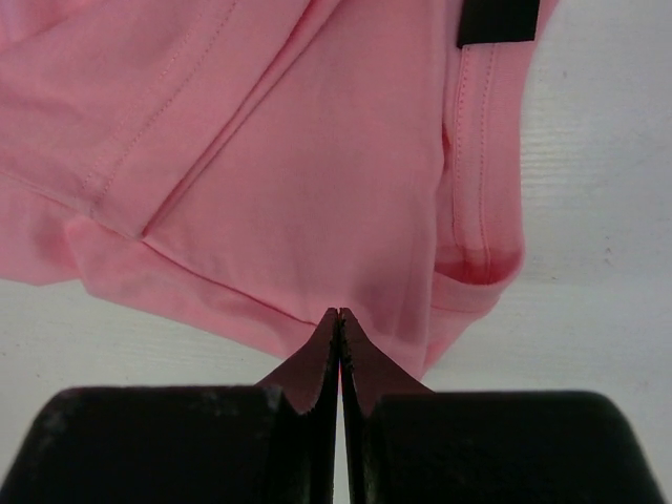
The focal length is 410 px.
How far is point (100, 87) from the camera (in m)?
0.130
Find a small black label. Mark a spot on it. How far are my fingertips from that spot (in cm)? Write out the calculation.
Where the fingertips would meet: pixel (340, 308), depth ~ 14.9 cm
Small black label: pixel (490, 21), depth ~ 11.5 cm
Forward = object depth - fingertip depth = 11.5 - 14.9 = -3.4 cm
Right of the fingertips ~ 4.2 cm
Down from the fingertips ~ -8.4 cm
Straight-line distance = sqrt(forward**2 + right**2 + down**2) = sqrt((-3.4)**2 + 4.2**2 + (-8.4)**2) = 10.0 cm
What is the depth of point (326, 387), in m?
0.084
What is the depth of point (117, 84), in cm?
12.9
